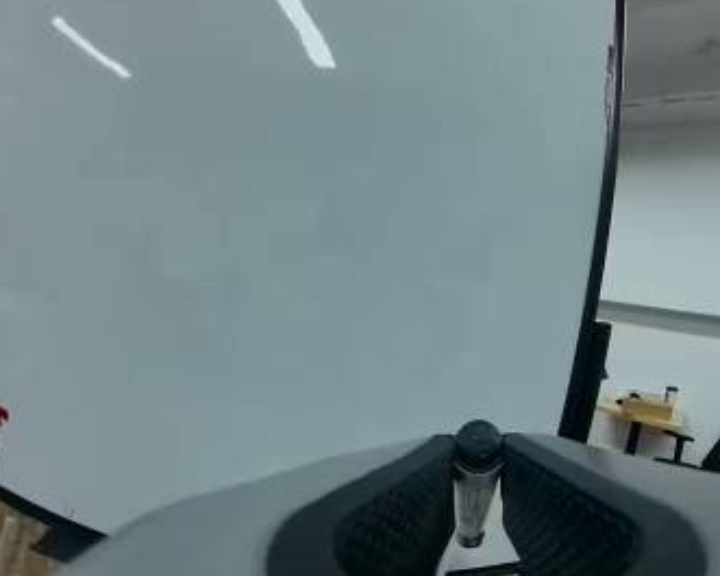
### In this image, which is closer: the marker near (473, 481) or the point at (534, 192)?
the marker near (473, 481)

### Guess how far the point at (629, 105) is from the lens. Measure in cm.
Approximately 183.7 cm.

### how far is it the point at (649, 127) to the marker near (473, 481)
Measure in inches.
I get 134.2 in.

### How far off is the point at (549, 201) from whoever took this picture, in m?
The camera is 0.303 m from the point at (549, 201).

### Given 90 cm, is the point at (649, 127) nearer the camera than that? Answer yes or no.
no

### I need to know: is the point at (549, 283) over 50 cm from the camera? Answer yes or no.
no

